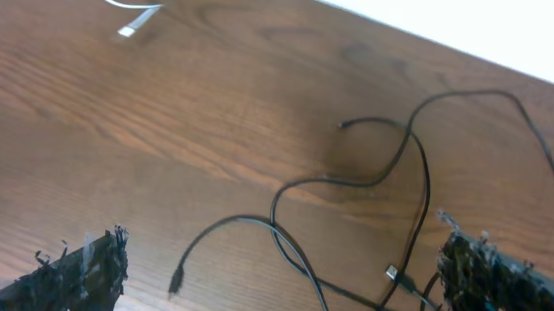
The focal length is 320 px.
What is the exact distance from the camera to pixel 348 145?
1.528 feet

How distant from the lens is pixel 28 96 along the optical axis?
16.60 inches

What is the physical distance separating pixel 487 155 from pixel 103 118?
571 millimetres

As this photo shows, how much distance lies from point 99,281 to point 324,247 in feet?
1.165

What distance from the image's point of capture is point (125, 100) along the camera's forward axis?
0.439 meters

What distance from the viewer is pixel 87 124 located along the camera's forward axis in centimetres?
42.1

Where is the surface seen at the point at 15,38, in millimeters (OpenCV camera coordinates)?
(-375, -168, 446)

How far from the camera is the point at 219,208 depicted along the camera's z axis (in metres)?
0.411

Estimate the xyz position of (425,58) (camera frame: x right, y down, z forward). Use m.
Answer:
(0.255, -0.166, 0.539)

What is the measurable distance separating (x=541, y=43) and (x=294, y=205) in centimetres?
47.5

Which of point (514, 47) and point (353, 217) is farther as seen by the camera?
point (514, 47)

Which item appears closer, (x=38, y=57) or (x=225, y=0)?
(x=38, y=57)

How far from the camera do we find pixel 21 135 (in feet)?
1.326

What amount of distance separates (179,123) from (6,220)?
233 millimetres

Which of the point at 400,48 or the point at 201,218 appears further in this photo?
the point at 400,48

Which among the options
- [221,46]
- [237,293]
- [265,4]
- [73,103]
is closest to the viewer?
[237,293]

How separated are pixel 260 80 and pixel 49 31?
318mm

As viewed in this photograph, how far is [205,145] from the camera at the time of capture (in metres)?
0.435

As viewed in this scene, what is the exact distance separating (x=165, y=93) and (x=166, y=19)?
0.426ft

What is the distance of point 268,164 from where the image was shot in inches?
17.28

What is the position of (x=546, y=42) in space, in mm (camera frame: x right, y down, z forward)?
(427, -179, 495)

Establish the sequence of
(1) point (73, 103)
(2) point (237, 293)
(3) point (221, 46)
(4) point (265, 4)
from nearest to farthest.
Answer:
(2) point (237, 293) → (1) point (73, 103) → (3) point (221, 46) → (4) point (265, 4)

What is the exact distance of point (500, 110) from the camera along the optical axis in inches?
20.70
